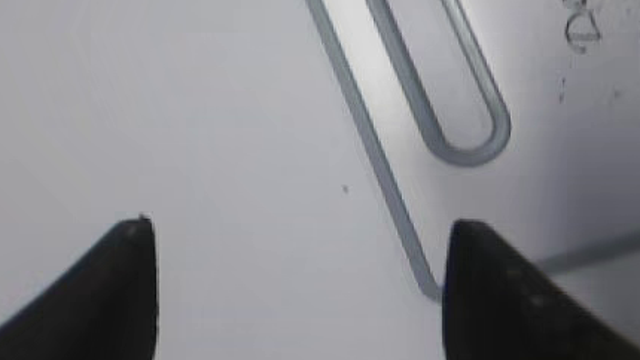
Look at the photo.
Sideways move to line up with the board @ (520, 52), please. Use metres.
Roughly 0.104 m to the right.
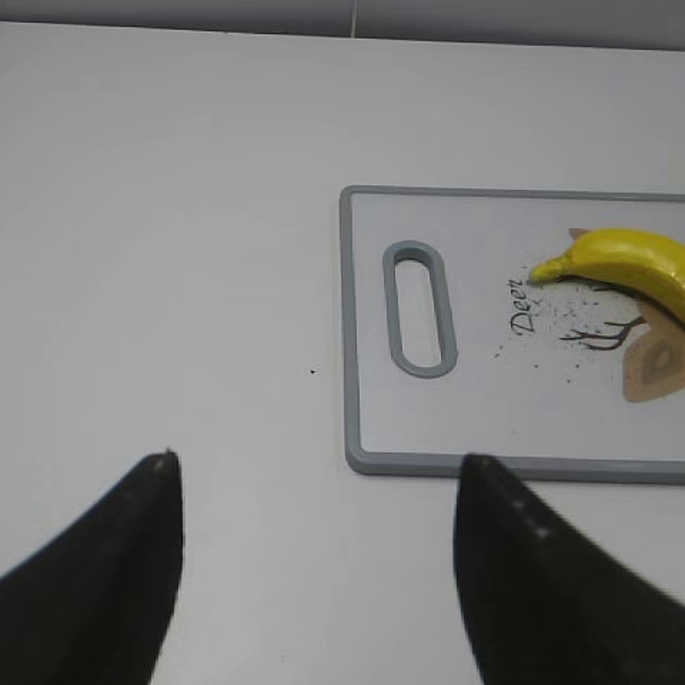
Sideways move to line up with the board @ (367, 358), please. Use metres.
Roughly 0.032 m to the right.
